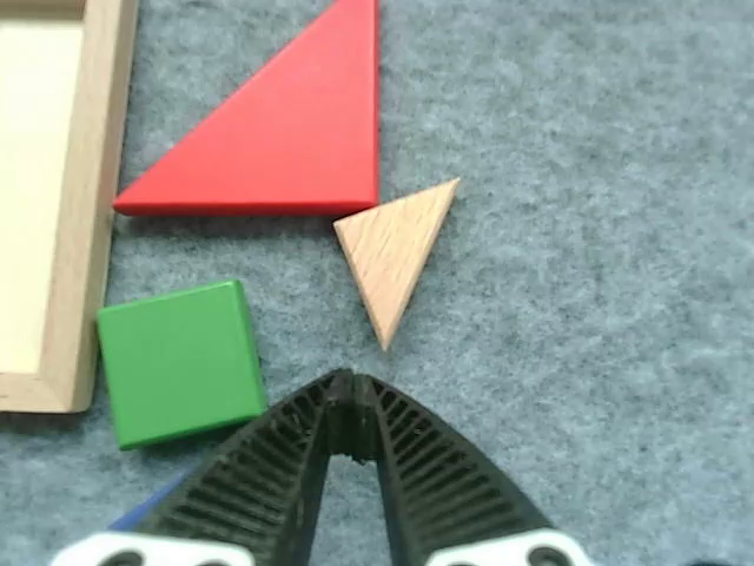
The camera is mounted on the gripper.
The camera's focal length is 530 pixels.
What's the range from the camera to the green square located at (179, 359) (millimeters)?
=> 128 millimeters
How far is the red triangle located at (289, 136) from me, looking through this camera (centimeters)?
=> 13.7 centimeters
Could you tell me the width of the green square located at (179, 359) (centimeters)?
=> 3.6 centimeters
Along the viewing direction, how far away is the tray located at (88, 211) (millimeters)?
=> 134 millimeters
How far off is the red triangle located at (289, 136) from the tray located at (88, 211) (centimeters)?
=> 5.4 centimeters
